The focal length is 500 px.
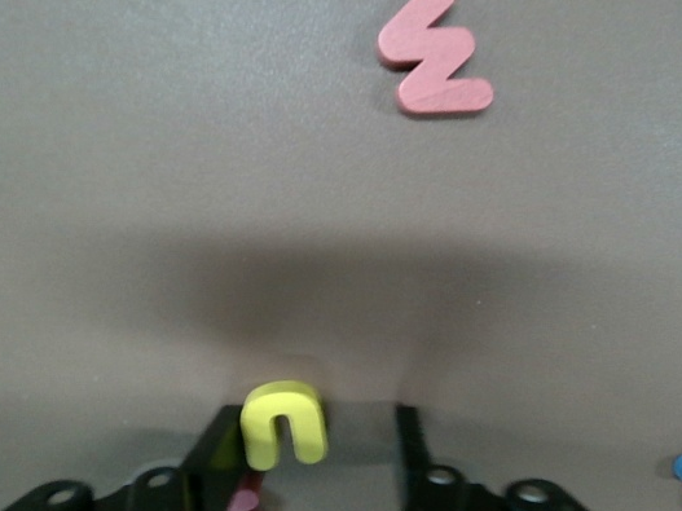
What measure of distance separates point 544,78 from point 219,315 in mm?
114

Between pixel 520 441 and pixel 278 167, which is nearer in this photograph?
pixel 278 167

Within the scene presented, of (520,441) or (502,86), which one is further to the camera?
(520,441)

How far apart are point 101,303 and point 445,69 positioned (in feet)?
0.38

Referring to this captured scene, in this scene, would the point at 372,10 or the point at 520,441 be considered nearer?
the point at 372,10

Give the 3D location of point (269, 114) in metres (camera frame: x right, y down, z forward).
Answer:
(-0.019, -0.039, 0.137)

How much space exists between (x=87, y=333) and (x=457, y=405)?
113 millimetres

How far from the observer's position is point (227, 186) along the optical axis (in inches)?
5.51

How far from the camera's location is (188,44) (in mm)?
132

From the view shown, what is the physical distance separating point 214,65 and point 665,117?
12.9 centimetres

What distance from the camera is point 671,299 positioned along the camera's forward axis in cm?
15.3

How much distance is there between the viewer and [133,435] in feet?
0.51

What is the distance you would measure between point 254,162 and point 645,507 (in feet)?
0.56

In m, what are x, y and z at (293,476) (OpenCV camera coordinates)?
(-0.015, 0.070, 0.159)

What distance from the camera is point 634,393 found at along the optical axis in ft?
0.52

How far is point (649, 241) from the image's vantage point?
0.15 metres

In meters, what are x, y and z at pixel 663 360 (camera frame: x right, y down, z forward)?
(0.102, 0.033, 0.157)

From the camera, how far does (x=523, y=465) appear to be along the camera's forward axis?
16.2cm

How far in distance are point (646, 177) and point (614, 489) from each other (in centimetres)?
10.3

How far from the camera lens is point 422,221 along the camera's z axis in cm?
14.4

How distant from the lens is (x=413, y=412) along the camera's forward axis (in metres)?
0.15
